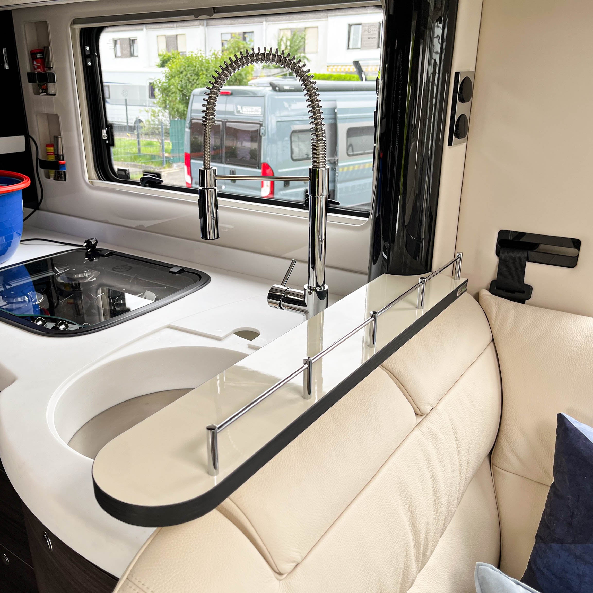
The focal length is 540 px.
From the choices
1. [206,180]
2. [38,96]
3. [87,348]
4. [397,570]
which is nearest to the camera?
[397,570]

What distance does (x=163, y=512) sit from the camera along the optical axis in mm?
591

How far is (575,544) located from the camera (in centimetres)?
101

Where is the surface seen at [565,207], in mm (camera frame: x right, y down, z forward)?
(662, -220, 1319)

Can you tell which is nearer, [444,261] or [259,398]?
[259,398]

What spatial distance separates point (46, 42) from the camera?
6.72ft

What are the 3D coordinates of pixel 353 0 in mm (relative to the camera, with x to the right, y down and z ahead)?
(146, -756, 1368)

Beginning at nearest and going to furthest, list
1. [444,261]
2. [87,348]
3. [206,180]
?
[206,180]
[87,348]
[444,261]

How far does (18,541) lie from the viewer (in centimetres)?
118

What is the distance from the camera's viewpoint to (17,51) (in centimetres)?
208

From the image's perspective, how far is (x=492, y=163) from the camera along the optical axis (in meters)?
1.38

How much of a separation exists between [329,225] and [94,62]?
1.18 meters

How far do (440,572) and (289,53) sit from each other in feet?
3.44

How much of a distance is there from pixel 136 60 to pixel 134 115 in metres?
0.20

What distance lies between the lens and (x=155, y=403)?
1.30 metres

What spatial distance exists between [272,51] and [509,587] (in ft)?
3.53

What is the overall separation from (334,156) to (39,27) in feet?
4.13

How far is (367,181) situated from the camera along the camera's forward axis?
176cm

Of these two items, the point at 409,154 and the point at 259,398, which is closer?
the point at 259,398

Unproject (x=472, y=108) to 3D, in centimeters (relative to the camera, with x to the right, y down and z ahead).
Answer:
(45, -48, 137)

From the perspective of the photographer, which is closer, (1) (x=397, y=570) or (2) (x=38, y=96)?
(1) (x=397, y=570)

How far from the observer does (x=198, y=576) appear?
0.59m

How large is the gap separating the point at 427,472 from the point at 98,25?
183 cm
